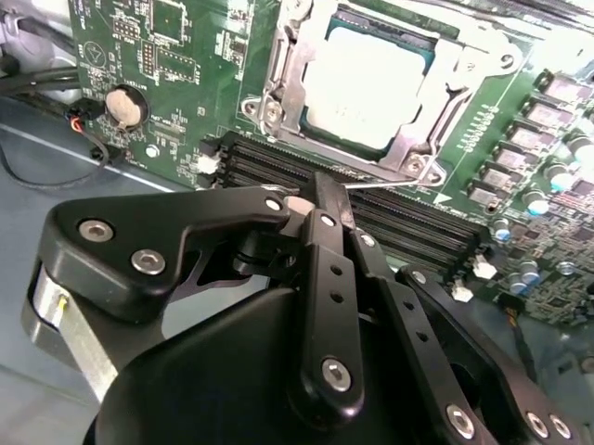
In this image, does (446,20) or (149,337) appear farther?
(446,20)

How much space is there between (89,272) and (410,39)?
0.134 metres

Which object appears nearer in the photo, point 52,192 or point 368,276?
point 368,276

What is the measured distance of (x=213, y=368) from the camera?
6.3cm

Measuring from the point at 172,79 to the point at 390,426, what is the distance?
0.177 meters

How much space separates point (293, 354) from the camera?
6.9 cm

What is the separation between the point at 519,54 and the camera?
0.449ft

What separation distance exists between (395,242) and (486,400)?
0.120 meters

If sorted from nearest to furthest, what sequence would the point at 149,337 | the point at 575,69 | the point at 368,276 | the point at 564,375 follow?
the point at 149,337 < the point at 368,276 < the point at 575,69 < the point at 564,375

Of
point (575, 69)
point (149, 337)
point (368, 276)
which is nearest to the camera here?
point (149, 337)

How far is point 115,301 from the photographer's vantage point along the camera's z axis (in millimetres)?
69

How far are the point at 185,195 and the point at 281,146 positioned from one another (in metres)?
0.096

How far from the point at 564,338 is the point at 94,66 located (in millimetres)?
301

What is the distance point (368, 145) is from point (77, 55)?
0.514ft

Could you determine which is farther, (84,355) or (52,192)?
(52,192)

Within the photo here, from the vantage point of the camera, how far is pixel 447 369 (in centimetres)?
8.0

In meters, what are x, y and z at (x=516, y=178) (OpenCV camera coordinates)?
(0.100, -0.019, 0.166)

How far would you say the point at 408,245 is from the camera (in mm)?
204

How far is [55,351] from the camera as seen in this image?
8.1cm

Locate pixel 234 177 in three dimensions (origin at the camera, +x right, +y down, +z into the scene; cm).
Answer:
(-3.4, -2.3, 20.2)

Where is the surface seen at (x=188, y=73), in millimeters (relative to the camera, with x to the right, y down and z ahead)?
(-52, -71, 178)

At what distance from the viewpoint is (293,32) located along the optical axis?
0.148 m

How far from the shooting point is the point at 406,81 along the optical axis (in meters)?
0.147
